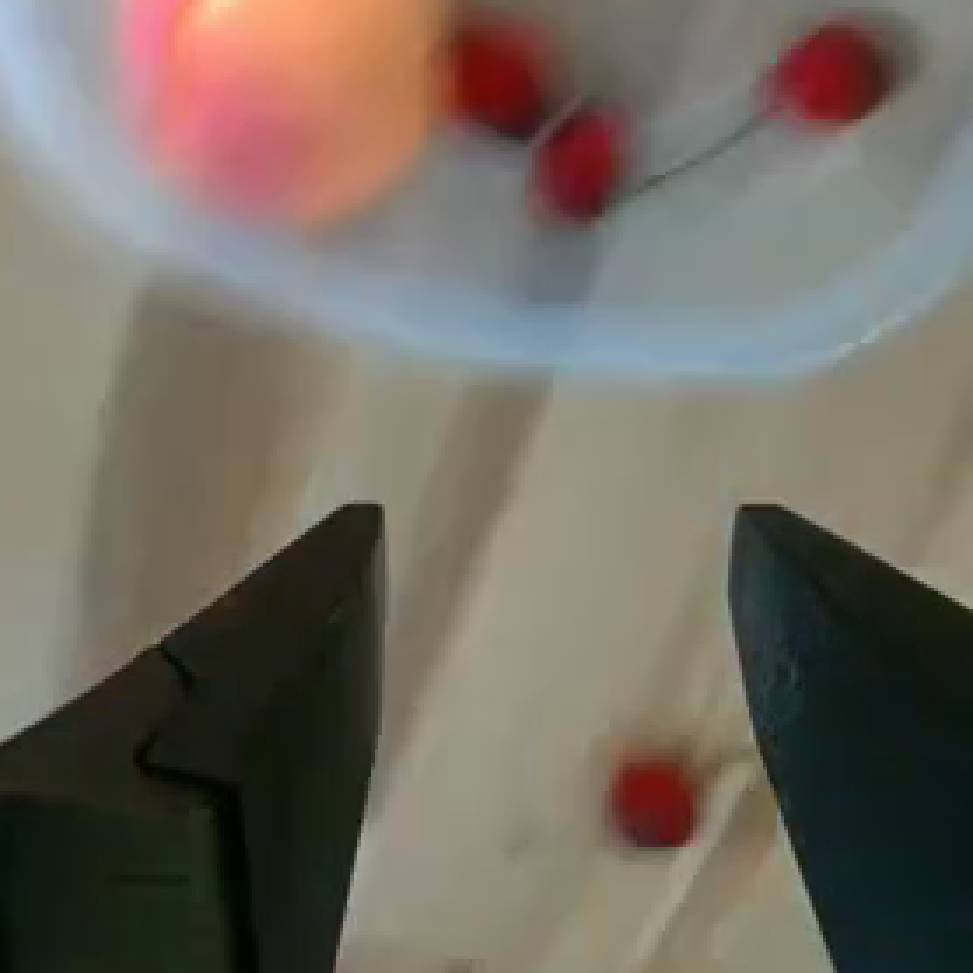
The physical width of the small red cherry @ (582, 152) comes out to 17 millimetres.
